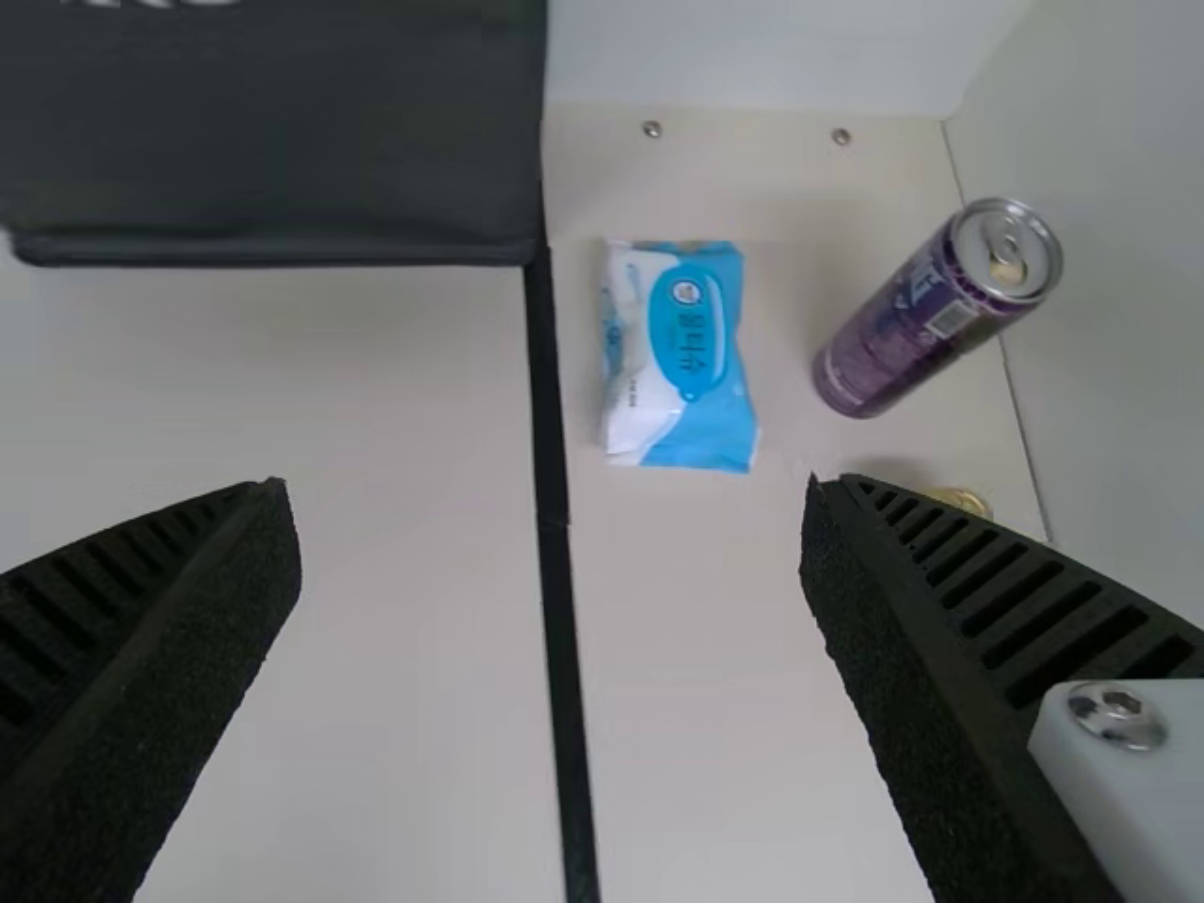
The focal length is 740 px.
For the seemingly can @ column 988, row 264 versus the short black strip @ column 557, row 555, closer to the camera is the seemingly can.
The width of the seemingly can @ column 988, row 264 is 52 millimeters.
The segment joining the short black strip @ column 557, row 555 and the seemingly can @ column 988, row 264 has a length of 259 millimeters.
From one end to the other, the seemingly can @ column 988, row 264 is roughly 155 millimeters.
